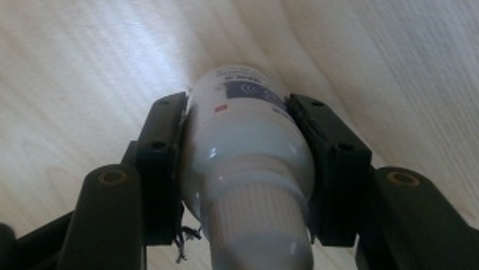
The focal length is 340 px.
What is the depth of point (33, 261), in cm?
6.4
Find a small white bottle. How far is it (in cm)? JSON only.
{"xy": [246, 166], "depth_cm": 6.9}
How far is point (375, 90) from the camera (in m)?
0.12
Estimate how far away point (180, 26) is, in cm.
11.7
